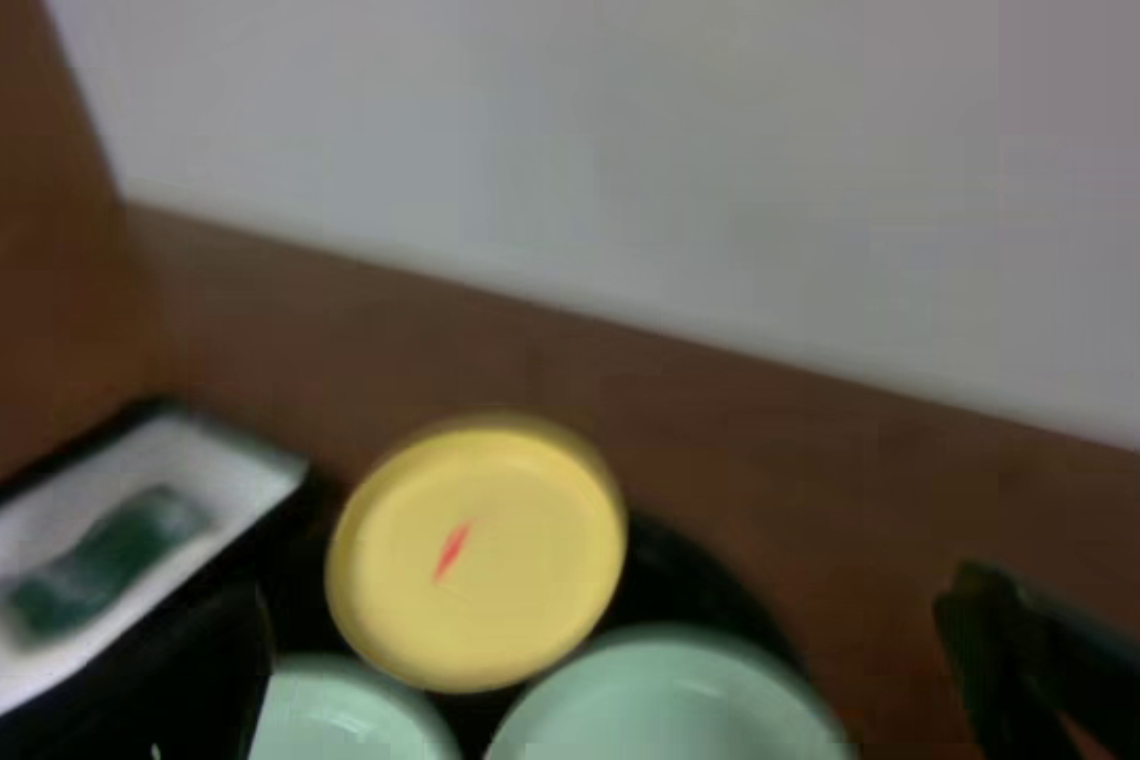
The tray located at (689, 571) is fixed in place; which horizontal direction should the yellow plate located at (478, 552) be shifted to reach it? right
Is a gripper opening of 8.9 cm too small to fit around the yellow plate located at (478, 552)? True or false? true
